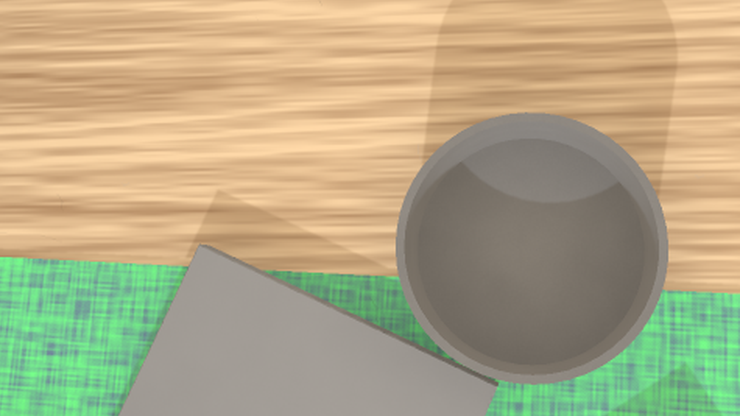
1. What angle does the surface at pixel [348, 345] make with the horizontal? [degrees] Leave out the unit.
0
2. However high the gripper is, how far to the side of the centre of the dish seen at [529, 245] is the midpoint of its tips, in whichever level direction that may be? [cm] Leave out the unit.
5.0
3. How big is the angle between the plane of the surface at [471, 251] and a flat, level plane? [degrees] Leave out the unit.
0
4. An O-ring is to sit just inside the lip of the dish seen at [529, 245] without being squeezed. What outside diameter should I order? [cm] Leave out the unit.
8.4
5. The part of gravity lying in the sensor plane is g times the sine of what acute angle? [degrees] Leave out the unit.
12
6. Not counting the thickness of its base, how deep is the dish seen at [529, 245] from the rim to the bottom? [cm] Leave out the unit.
3.1
